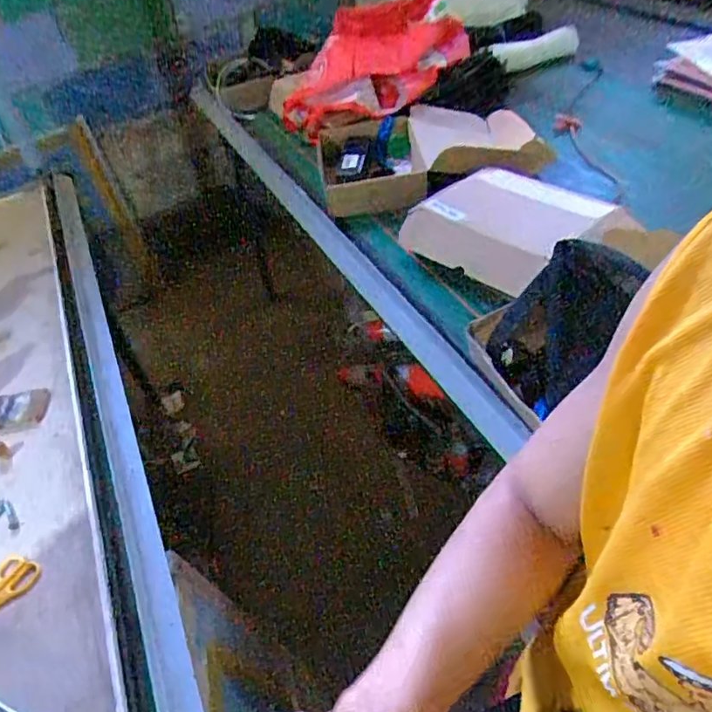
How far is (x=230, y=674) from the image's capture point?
0.812m

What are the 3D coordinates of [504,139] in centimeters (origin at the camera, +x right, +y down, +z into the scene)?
(34.4, -50.1, 140.3)

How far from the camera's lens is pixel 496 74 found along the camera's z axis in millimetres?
1456

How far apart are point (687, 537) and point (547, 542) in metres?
0.164

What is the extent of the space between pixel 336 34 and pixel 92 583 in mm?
1373

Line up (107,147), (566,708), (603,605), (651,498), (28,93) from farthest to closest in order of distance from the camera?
1. (107,147)
2. (28,93)
3. (566,708)
4. (603,605)
5. (651,498)

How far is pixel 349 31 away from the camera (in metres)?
1.438

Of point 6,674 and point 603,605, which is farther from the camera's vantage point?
point 6,674

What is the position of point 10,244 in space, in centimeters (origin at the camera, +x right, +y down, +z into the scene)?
(-71.2, -22.6, 116.4)

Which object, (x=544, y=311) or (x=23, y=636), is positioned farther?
(x=544, y=311)

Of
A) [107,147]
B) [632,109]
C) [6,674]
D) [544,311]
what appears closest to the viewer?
[6,674]

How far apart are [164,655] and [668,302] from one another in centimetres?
58.0

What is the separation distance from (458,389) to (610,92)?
0.845 meters

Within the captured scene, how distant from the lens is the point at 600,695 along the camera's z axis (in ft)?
1.228

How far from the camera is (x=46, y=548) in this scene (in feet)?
2.211

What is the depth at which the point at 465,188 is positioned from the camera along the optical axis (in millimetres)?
1033

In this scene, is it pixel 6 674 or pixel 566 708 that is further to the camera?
pixel 6 674

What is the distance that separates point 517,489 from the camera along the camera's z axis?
0.435m

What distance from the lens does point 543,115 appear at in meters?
1.385

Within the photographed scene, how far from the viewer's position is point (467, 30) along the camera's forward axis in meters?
1.529

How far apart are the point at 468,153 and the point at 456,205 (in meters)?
0.220

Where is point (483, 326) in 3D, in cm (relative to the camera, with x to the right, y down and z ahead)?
(17.9, -3.9, 82.5)

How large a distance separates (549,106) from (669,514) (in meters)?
1.305
